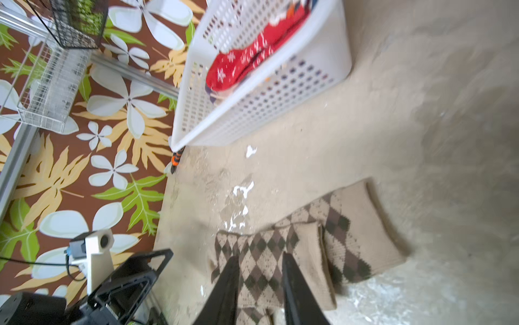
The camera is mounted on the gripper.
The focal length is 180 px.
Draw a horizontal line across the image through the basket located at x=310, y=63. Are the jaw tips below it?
yes
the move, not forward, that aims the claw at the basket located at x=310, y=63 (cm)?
4.7 cm to the right, 8.8 cm up
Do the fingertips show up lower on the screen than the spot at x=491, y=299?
no
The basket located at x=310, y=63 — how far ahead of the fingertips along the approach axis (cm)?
12.5 cm
